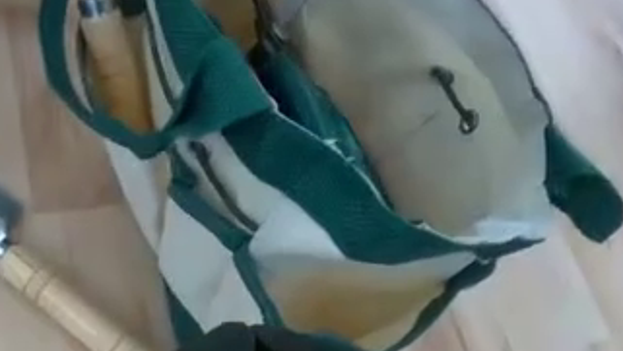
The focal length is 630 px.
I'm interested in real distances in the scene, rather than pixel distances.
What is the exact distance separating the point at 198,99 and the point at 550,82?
357 mm

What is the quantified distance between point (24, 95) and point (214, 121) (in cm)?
18.5

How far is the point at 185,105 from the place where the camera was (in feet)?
0.63

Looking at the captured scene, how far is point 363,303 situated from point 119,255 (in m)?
0.14

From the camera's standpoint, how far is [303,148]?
0.618ft

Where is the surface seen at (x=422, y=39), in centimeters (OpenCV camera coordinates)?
(4.3, -5.5, 28.1)

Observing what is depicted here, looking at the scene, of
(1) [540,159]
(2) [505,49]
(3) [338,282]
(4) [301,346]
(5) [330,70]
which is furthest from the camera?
(5) [330,70]

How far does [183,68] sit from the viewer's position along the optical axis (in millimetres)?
195

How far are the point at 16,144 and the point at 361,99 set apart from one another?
17.4 cm

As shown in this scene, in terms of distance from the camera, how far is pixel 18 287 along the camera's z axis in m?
0.27

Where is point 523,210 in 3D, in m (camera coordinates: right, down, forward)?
(0.069, 0.013, 0.229)

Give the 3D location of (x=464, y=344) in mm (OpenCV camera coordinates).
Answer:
(80, 91, 350)

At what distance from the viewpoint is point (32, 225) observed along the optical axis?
28.9cm

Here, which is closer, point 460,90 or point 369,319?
point 369,319

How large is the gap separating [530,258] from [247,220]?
0.25 m

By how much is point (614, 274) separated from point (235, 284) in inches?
11.46

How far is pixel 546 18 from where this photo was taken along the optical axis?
52.2 cm

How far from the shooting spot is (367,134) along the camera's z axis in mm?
301

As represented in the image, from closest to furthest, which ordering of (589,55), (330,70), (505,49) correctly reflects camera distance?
(505,49)
(330,70)
(589,55)

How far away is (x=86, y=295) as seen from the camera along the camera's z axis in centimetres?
28.3

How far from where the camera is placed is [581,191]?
0.23 m

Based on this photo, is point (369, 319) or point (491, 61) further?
point (491, 61)

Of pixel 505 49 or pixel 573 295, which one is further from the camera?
pixel 573 295
